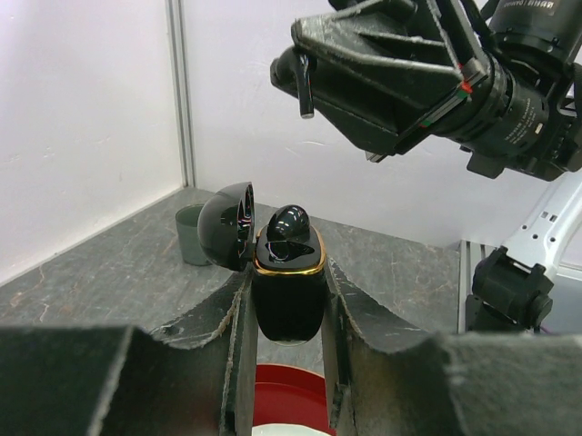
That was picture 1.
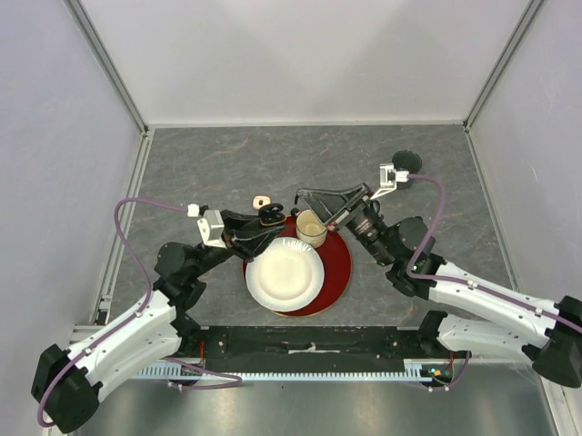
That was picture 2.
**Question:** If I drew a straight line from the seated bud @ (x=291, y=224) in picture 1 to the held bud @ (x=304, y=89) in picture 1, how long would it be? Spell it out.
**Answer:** fifty-eight millimetres

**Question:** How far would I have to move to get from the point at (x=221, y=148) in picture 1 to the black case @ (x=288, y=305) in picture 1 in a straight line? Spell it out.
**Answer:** eight hundred sixty-seven millimetres

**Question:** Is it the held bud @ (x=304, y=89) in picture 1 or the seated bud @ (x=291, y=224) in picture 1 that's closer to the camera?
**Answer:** the seated bud

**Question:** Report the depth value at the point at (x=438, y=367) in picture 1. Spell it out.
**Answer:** thirty-four millimetres

